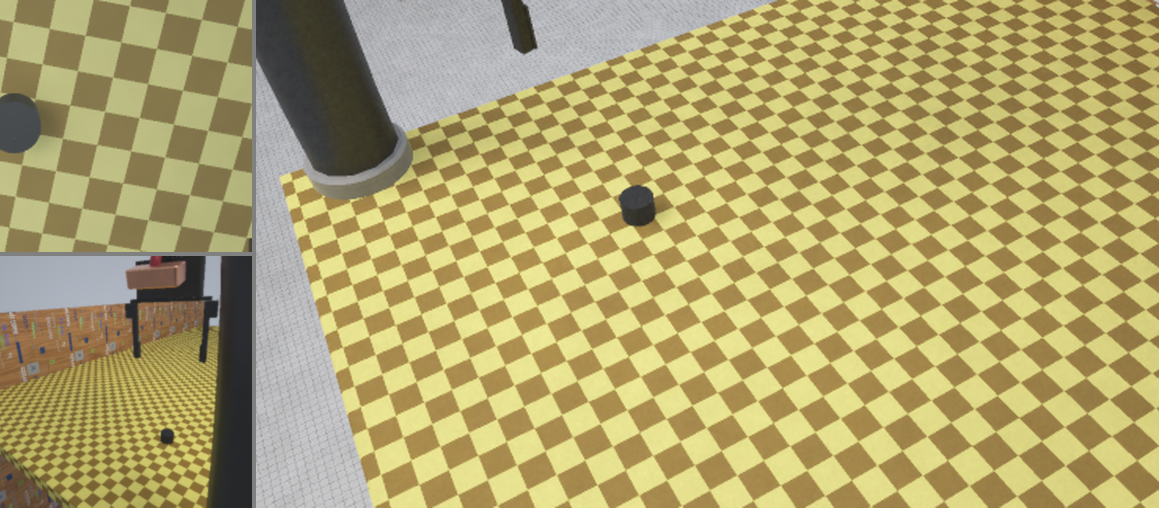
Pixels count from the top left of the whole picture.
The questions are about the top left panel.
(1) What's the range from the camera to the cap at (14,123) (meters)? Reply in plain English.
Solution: Seen from the camera, the cap at (14,123) lies at a depth of 0.281 m.
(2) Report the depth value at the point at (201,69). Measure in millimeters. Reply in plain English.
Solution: In this image, the depth of the point at (201,69) is roughly 313 mm.
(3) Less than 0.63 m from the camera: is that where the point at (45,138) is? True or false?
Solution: True.
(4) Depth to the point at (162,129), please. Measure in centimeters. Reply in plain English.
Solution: The point at (162,129) appears at a camera distance of 31.9 cm.
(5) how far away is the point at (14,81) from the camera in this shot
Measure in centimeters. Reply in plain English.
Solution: The distance from the camera to the point at (14,81) is 29.6 cm.
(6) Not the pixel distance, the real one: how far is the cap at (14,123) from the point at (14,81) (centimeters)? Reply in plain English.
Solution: The distance of the cap at (14,123) from the point at (14,81) is about 2.7 cm.
